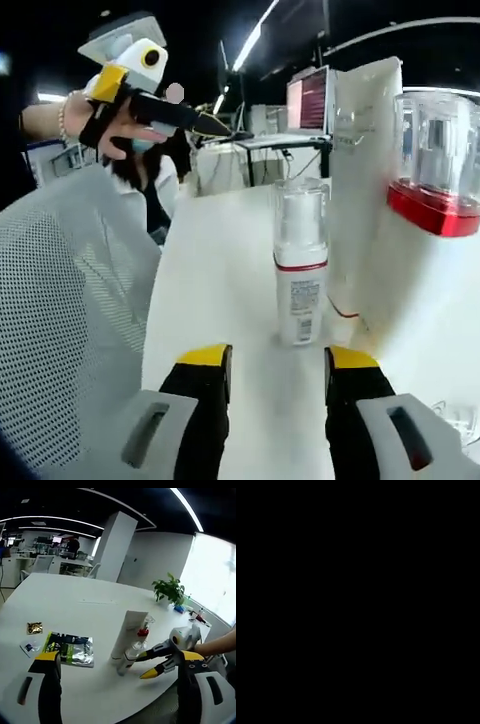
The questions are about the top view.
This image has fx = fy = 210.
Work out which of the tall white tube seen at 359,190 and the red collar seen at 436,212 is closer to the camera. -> red collar
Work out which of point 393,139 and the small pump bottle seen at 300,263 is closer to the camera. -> point 393,139
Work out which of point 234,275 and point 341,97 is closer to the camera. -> point 341,97
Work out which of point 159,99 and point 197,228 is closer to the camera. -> point 159,99
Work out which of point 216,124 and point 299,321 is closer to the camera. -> point 299,321
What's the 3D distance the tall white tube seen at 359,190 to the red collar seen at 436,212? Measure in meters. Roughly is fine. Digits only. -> 0.05
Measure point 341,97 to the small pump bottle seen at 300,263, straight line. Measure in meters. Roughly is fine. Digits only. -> 0.10
